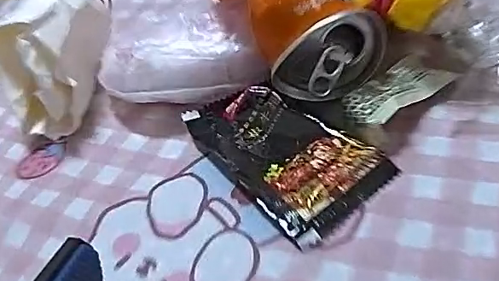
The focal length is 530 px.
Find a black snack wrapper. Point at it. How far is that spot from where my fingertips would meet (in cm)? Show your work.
Where the fingertips would meet: pixel (318, 235), depth: about 12.9 cm
Black snack wrapper: pixel (311, 171), depth: about 21.1 cm
Forward = object depth - fingertip depth = 21.1 - 12.9 = 8.2 cm
Right of the fingertips: about -0.2 cm
Down from the fingertips: about -0.4 cm
Straight-line distance = sqrt(forward^2 + right^2 + down^2) = sqrt(8.2^2 + (-0.2)^2 + (-0.4)^2) = 8.2 cm
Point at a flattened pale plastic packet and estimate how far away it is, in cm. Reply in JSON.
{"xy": [175, 68], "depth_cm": 24.5}
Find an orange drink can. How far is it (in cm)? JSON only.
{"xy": [324, 51], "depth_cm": 22.6}
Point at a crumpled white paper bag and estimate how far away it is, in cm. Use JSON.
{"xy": [51, 60], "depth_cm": 23.9}
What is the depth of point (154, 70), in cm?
24.7
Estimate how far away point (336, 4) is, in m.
0.217
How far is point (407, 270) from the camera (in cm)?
17.6
